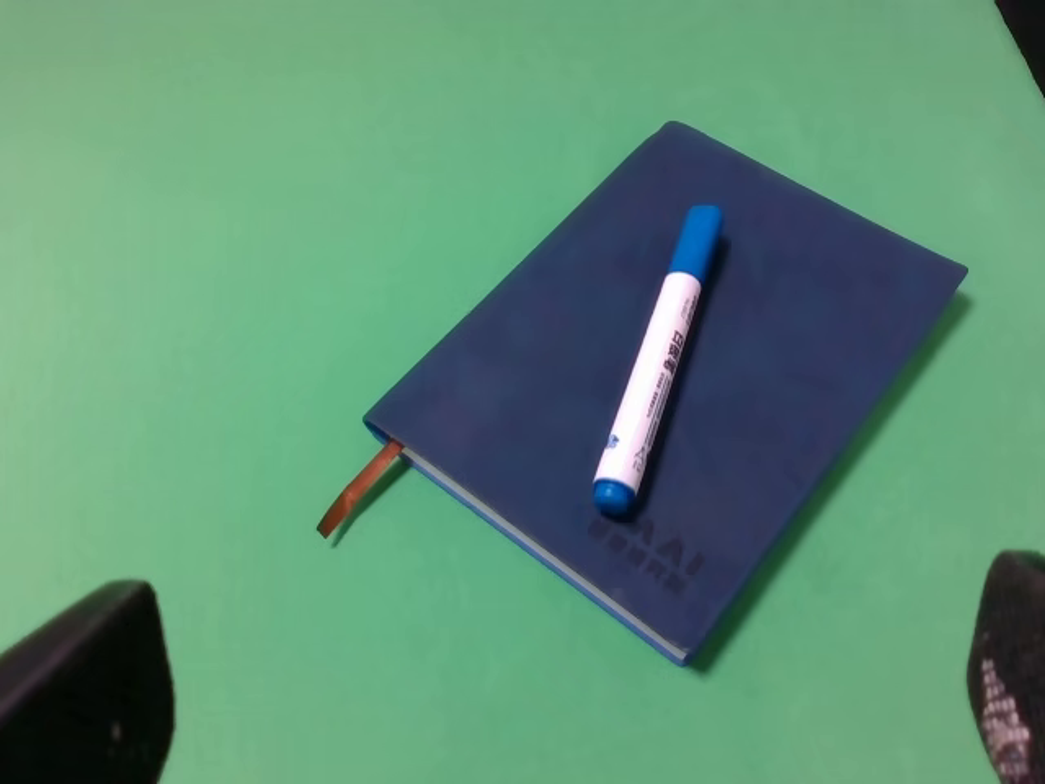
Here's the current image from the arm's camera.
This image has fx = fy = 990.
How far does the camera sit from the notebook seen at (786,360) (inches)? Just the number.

15.8

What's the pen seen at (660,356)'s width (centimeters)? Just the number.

1.7

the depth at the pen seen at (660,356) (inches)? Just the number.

15.1

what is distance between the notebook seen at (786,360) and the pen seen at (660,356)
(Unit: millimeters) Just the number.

57

